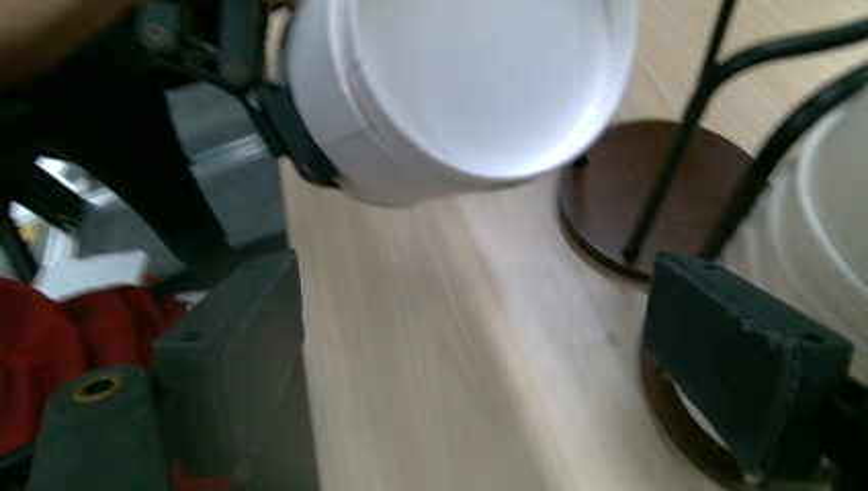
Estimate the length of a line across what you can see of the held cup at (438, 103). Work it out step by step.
Real size: about 8.7 cm
Edges: (295, 103), (617, 103)
Size in the image = 617 - 295 = 322 px
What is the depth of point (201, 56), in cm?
13.5
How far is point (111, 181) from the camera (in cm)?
40.0
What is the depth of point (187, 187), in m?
0.448
